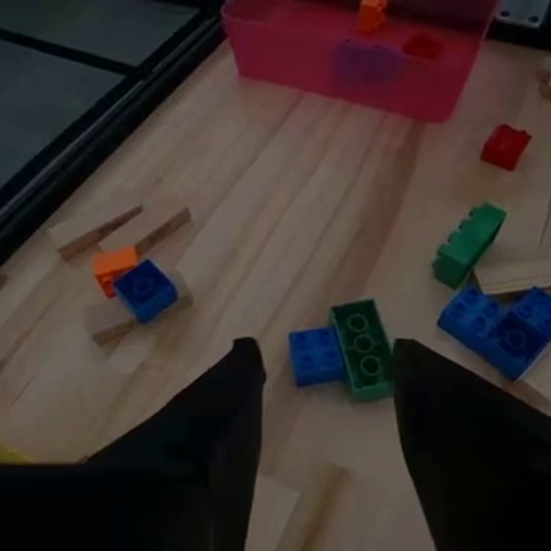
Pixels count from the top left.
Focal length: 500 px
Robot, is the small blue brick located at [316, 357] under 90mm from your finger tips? no
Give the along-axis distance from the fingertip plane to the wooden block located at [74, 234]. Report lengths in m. 0.292m
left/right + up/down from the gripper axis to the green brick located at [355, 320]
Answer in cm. right 3.6cm, then down 8.6cm
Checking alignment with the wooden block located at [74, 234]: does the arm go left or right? left
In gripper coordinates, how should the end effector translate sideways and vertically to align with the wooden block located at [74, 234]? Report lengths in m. left 0.183m, then down 0.047m
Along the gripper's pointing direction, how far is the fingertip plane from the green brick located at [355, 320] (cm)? 21.2cm
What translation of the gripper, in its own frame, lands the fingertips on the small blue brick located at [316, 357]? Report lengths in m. right 0.009m, then down 0.103m, then forward 0.192m
